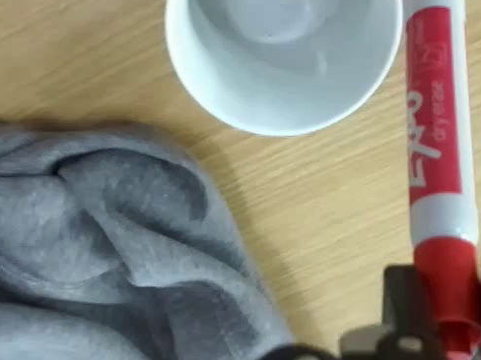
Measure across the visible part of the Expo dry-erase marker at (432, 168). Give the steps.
Actual size ~ 1.5 cm
Opposite edges: (408, 170), (472, 166)
Size in the image = sqrt((472 - 408)**2 + (170 - 166)**2) = 64 px
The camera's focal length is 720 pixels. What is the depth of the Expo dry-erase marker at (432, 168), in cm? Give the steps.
Distance from the camera = focal length * actual size / size in the image = 720 * 1.5 / 64 = 16.9 cm
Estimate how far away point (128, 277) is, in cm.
37.5
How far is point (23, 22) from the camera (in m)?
0.352
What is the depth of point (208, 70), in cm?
30.6
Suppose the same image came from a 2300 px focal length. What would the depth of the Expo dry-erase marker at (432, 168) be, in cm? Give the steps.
Distance from the camera = focal length * actual size / size in the image = 2300 * 1.5 / 64 = 53.9 cm
